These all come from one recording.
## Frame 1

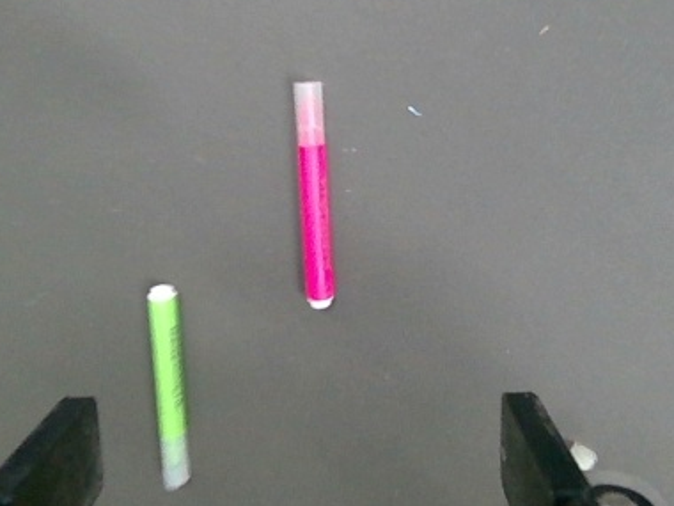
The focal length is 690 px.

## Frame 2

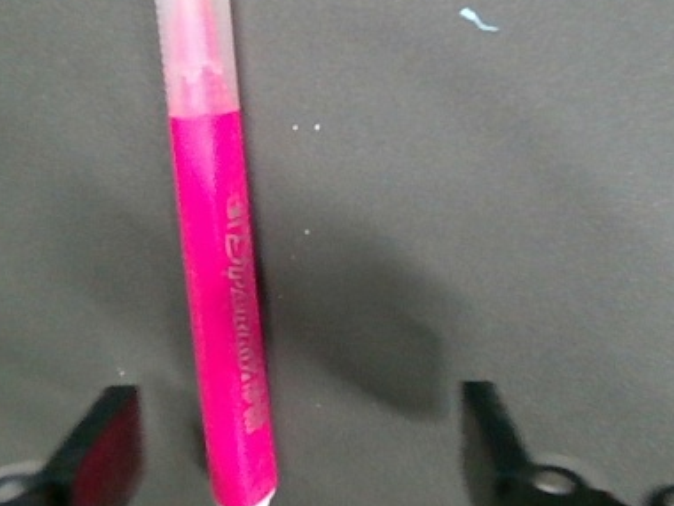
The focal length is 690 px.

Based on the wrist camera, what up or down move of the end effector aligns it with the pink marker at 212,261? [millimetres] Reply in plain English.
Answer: Moving 46 mm up aligns it.
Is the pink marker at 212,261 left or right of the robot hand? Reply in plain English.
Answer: From what I can see, left.
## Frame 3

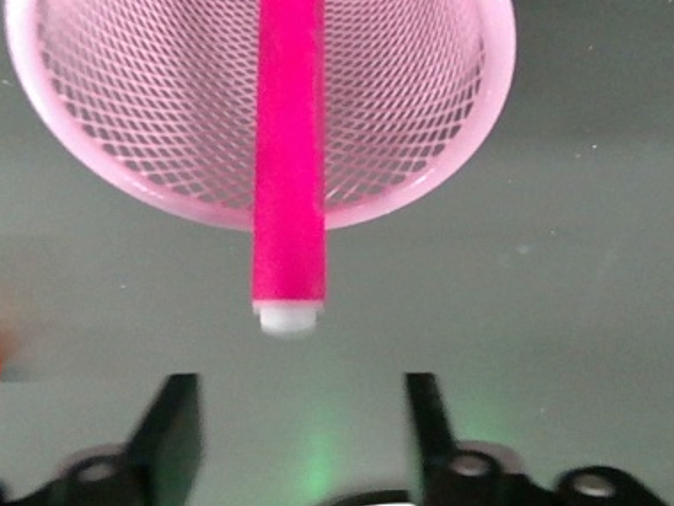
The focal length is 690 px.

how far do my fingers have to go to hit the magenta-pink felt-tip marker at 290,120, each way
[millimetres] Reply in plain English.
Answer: Head 1 mm to the left, 76 mm up and 23 mm back.
